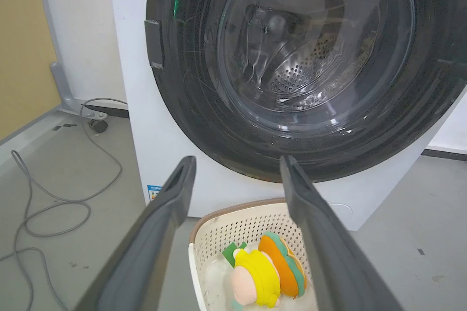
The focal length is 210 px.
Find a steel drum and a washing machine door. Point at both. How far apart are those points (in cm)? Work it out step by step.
Steel drum: at (309, 63), depth ≈ 40.3 cm
Washing machine door: at (209, 129), depth ≈ 38.9 cm
Difference across the image ≈ 22.7 cm
Depth difference = 40.3 - 38.9 = 1.4 cm
Straight-line distance = √(difference across the image² + depth difference²) = √(22.7² + 1.4²) = 22.7 cm
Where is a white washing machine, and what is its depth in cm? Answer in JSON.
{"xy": [140, 129], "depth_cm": 42.2}
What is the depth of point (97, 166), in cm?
74.7
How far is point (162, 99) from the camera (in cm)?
38.2
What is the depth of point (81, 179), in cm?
69.4
